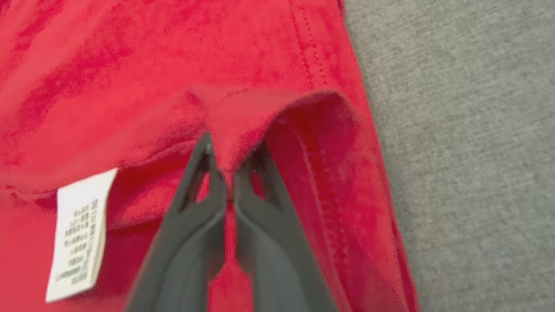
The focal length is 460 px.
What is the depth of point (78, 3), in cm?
23.0
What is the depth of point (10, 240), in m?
0.16
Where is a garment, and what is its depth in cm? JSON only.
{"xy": [171, 40], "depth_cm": 18.7}
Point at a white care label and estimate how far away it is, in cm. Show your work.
Location: (80, 231)
Endpoints: (68, 296), (87, 177)
Apparent size = √((87 - 68)² + (296 - 177)²) = 121 px
True size ≈ 3.4 cm
Distance = focal length · true size / apparent size = 460 · 3.4 / 121 = 12.9 cm
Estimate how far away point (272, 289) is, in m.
0.07
